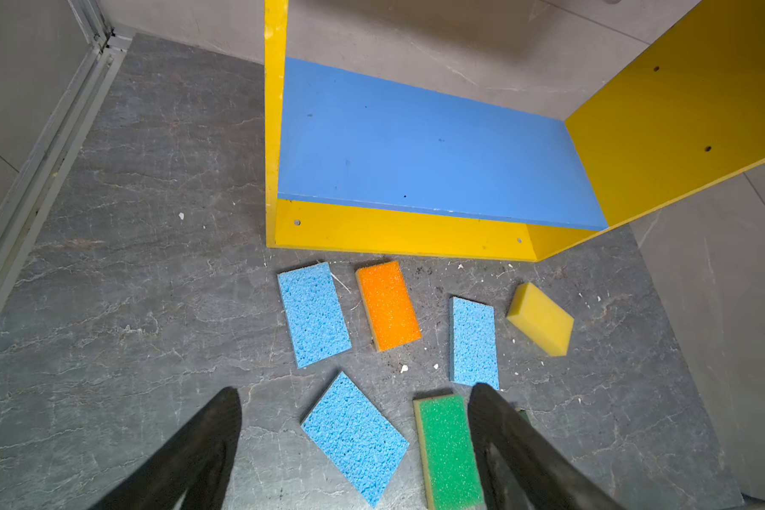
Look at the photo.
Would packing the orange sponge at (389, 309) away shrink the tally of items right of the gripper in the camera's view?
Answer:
Yes.
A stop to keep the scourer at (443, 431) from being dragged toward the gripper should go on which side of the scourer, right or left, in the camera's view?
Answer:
Left.
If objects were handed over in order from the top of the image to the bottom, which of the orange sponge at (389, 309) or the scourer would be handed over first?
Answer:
The orange sponge.
